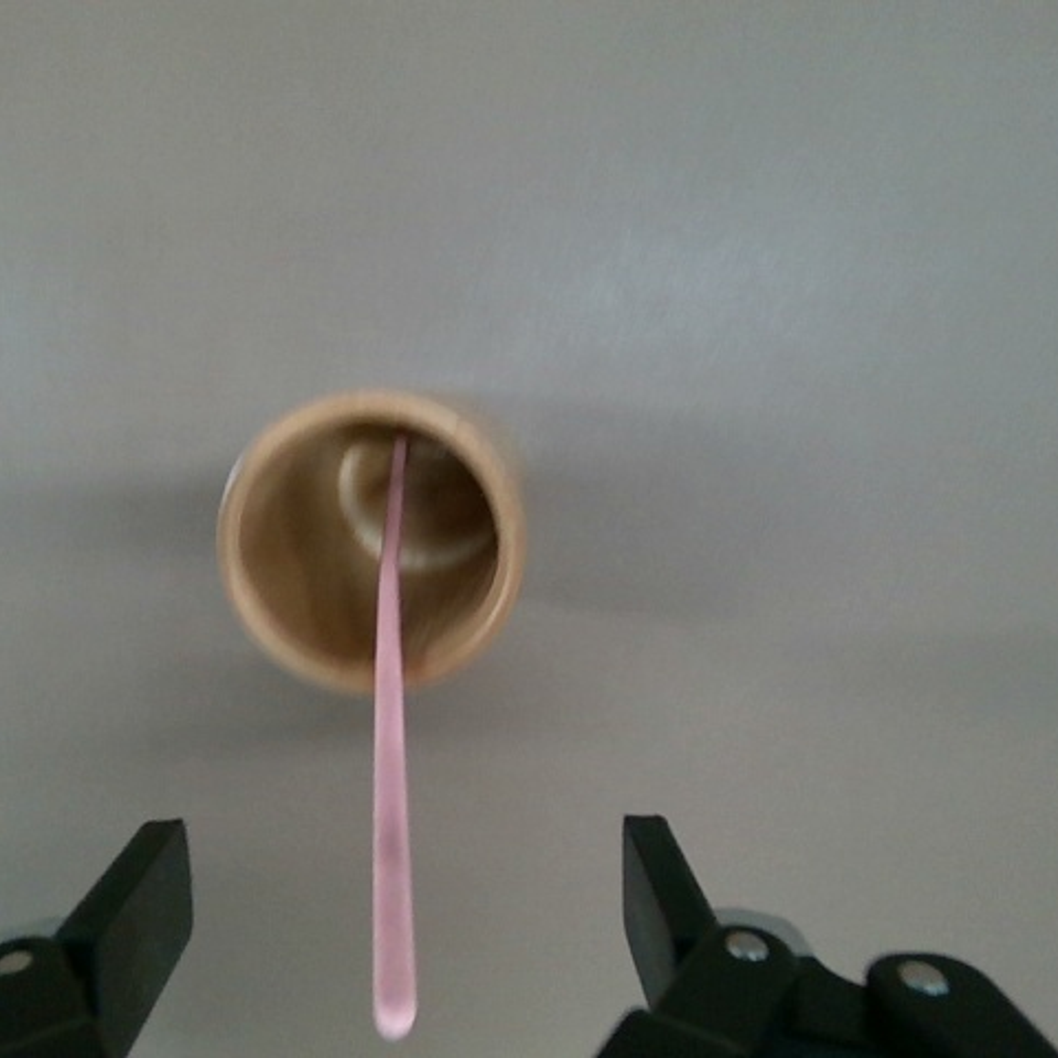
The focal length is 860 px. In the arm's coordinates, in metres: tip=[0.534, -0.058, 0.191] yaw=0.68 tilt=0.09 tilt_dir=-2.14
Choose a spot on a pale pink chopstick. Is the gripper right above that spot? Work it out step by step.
Pale pink chopstick: at (395, 953)
Going straight down, the gripper lands at: (472, 610)
Offset right in the picture ≈ -0.003 m
Offset up in the picture ≈ -0.026 m
Picture right, in the arm's axes = (cos(yaw), sin(yaw)) = (cos(0.68), sin(0.68)) = (0.778, 0.629)
Picture up, in the arm's axes = (-sin(yaw), cos(yaw)) = (-0.629, 0.778)
Move = offset right * picture right + offset up * picture up = -0.003 * (0.778, 0.629) + (-0.026) * (-0.629, 0.778) = (0.014, -0.022) m
Goal = tip + move = (0.534, -0.058) + (0.014, -0.022) = (0.548, -0.080) m
Distance to move = sqrt(0.014^2 + (-0.022)^2) = 0.026 m
Lined up (within 0.02 m)? 0.026 >= 0.02, so no
